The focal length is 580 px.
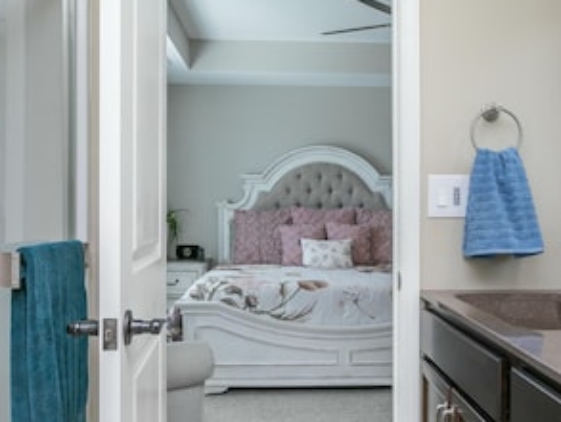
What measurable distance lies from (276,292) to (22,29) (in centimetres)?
248

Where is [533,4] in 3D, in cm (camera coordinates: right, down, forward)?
(84, -68, 190)

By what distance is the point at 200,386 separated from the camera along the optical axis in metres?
2.44

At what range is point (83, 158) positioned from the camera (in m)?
1.86

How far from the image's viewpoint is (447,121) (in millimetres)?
1886

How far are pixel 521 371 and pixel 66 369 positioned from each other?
3.49ft

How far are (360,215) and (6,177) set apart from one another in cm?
416

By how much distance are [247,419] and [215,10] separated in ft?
9.87

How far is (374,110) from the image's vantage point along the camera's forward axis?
5.86m

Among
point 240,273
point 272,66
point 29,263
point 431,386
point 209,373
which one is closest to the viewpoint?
point 29,263

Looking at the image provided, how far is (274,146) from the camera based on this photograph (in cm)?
587

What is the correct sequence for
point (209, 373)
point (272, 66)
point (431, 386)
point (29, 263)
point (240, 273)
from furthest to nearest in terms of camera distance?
1. point (272, 66)
2. point (240, 273)
3. point (209, 373)
4. point (431, 386)
5. point (29, 263)

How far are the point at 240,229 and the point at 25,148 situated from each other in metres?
3.99

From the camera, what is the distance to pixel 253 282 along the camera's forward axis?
388cm

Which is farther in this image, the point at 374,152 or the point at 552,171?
the point at 374,152

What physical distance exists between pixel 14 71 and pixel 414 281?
1.32m

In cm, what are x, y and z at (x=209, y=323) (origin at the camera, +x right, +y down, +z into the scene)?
(-45, 72, 374)

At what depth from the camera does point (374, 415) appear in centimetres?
330

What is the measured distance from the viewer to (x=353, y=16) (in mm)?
4616

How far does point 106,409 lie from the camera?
1138 millimetres

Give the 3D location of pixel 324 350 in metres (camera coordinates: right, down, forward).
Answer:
(0.29, 0.90, 3.74)

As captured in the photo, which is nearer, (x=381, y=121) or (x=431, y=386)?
(x=431, y=386)

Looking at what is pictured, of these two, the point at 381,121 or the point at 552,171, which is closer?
the point at 552,171
